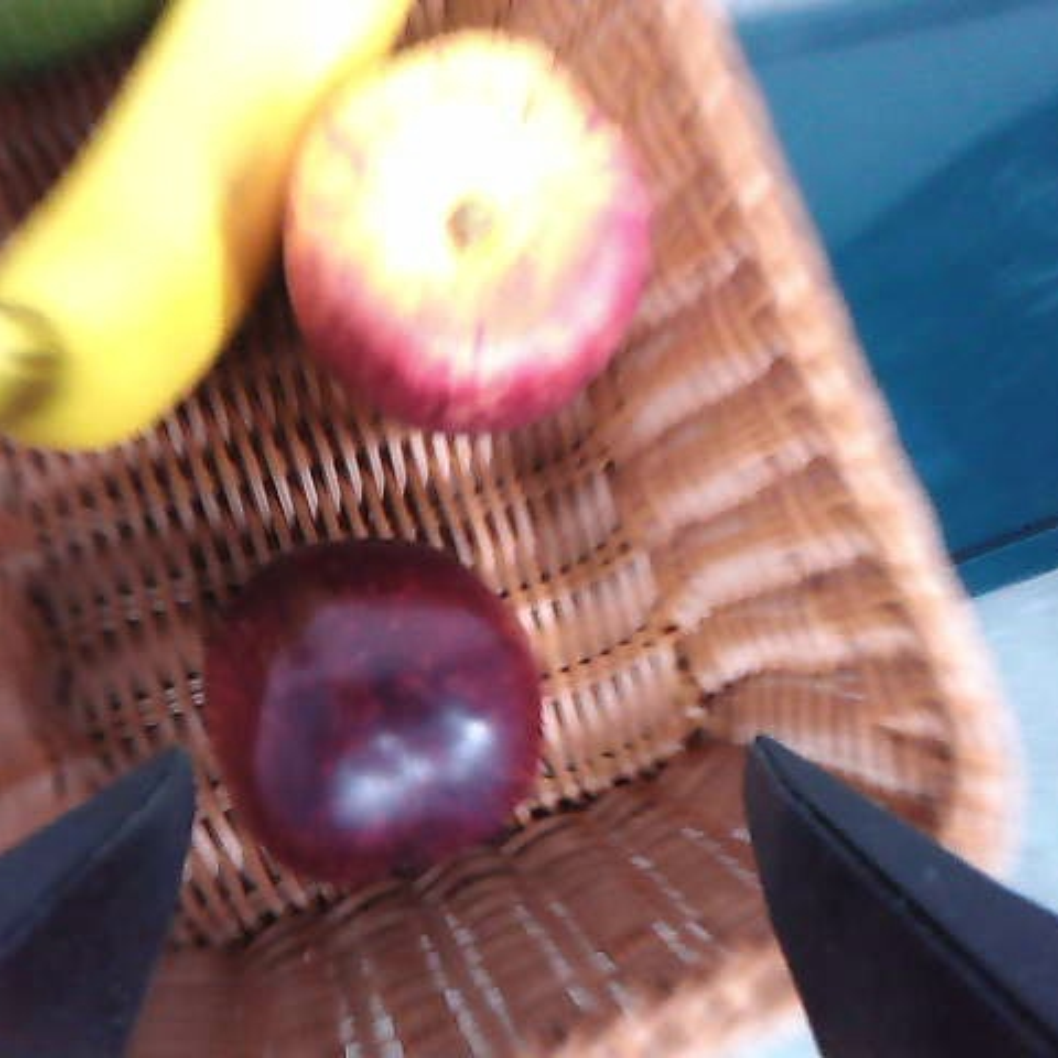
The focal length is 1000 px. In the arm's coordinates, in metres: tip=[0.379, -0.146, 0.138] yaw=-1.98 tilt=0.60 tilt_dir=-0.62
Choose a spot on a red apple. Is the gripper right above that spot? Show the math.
Red apple: pixel (470, 230)
Spot straight below the gripper: (442, 770)
Error right in the picture ≈ 0.004 m
Error up in the picture ≈ 0.092 m
Picture right, in the arm's axes = (cos(yaw), sin(yaw)) = (cos(-1.98), sin(-1.98)) = (-0.398, -0.917)
Picture up, in the arm's axes = (-sin(yaw), cos(yaw)) = (0.917, -0.398)
Move = error right * picture right + error up * picture up = 0.004 * (-0.398, -0.917) + 0.092 * (0.917, -0.398) = (0.083, -0.040) m
Goal = tip + move = (0.379, -0.146) + (0.083, -0.040) = (0.462, -0.186) m
Length of the move = sqrt(0.083^2 + (-0.040)^2) = 0.092 m
Lined up (within 0.02 m)? 0.092 >= 0.02, so no
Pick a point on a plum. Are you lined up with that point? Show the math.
Plum: pixel (373, 708)
Spot straight below the gripper: (442, 770)
Error right in the picture ≈ -0.012 m
Error up in the picture ≈ 0.010 m
Picture right, in the arm's axes = (cos(yaw), sin(yaw)) = (cos(-1.98), sin(-1.98)) = (-0.398, -0.917)
Picture up, in the arm's axes = (-sin(yaw), cos(yaw)) = (0.917, -0.398)
Move = error right * picture right + error up * picture up = -0.012 * (-0.398, -0.917) + 0.010 * (0.917, -0.398) = (0.014, 0.007) m
Goal = tip + move = (0.379, -0.146) + (0.014, 0.007) = (0.393, -0.139) m
Length of the move = sqrt(0.014^2 + 0.007^2) = 0.016 m
Lined up (within 0.02 m)? 0.016 < 0.02, so yes
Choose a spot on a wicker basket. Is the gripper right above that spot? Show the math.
Wicker basket: pixel (807, 508)
Spot straight below the gripper: (442, 770)
Error right in the picture ≈ 0.074 m
Error up in the picture ≈ 0.050 m
Picture right, in the arm's axes = (cos(yaw), sin(yaw)) = (cos(-1.98), sin(-1.98)) = (-0.398, -0.917)
Picture up, in the arm's axes = (-sin(yaw), cos(yaw)) = (0.917, -0.398)
Move = error right * picture right + error up * picture up = 0.074 * (-0.398, -0.917) + 0.050 * (0.917, -0.398) = (0.016, -0.088) m
Goal = tip + move = (0.379, -0.146) + (0.016, -0.088) = (0.395, -0.234) m
Length of the move = sqrt(0.016^2 + (-0.088)^2) = 0.089 m
Lined up (within 0.02 m)? 0.089 >= 0.02, so no
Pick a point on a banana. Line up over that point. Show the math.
Banana: pixel (137, 221)
Spot straight below the gripper: (442, 770)
Error right in the picture ≈ -0.054 m
Error up in the picture ≈ 0.095 m
Picture right, in the arm's axes = (cos(yaw), sin(yaw)) = (cos(-1.98), sin(-1.98)) = (-0.398, -0.917)
Picture up, in the arm's axes = (-sin(yaw), cos(yaw)) = (0.917, -0.398)
Move = error right * picture right + error up * picture up = -0.054 * (-0.398, -0.917) + 0.095 * (0.917, -0.398) = (0.109, 0.012) m
Goal = tip + move = (0.379, -0.146) + (0.109, 0.012) = (0.488, -0.134) m
Length of the move = sqrt(0.109^2 + 0.012^2) = 0.110 m
Lined up before moving (within 0.02 m)? 0.110 >= 0.02, so no
